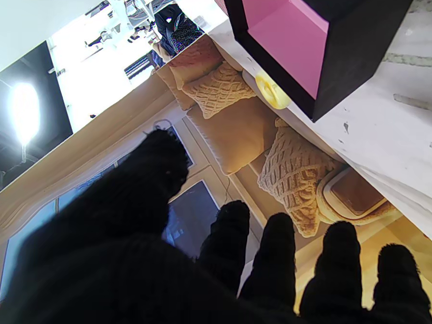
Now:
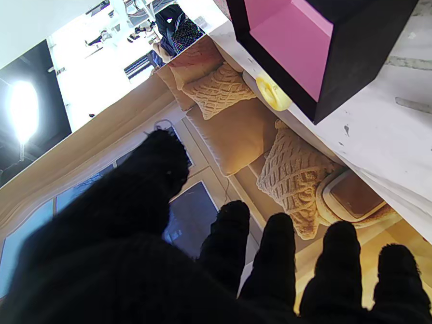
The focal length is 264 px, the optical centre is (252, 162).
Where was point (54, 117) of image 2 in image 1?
[55, 118]
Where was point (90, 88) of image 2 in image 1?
[91, 88]
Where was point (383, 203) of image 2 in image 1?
[383, 199]
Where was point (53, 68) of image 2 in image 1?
[53, 70]
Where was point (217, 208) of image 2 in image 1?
[218, 207]
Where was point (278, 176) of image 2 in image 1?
[279, 175]
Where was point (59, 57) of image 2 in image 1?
[59, 58]
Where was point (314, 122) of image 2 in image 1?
[313, 120]
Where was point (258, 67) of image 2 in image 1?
[257, 66]
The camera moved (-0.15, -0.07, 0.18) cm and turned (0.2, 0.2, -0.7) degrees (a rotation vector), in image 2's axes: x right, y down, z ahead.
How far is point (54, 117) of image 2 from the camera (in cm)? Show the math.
In image 1: (55, 118)
Lens distortion: small
With the camera's turn undone = (55, 118) rotated by (-0.2, -0.2, 0.7) degrees = (54, 116)
Parallax in y = 116 − 117 = -1 px, too small to triangulate
Estimated depth ≈ 392.1 cm
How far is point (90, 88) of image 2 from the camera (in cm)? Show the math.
In image 1: (91, 88)
Lens distortion: small
With the camera's turn undone = (91, 88) rotated by (-0.2, -0.2, 0.7) degrees = (91, 87)
Parallax in x = 91 − 90 = 1 px, too small to triangulate
Estimated depth ≈ 392.3 cm
